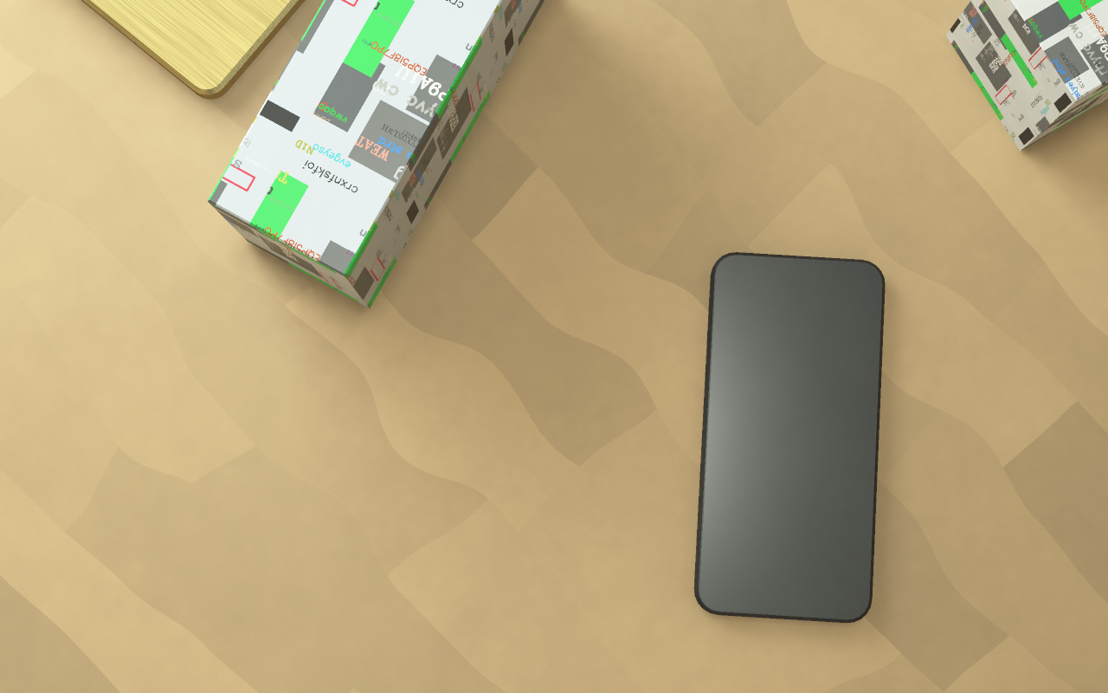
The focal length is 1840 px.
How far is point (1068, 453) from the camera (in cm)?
81.7
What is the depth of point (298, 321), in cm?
82.5
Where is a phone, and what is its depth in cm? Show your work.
Position in the image: (790, 437)
Opposite edges: (781, 618), (800, 257)
Size in the image = sqrt((800 - 781)**2 + (618 - 257)**2) = 361 px
True size ~ 15.9 cm
Depth = focal length * true size / size in the image = 1840 * 15.9 / 361 = 81.0 cm
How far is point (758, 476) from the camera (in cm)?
80.8
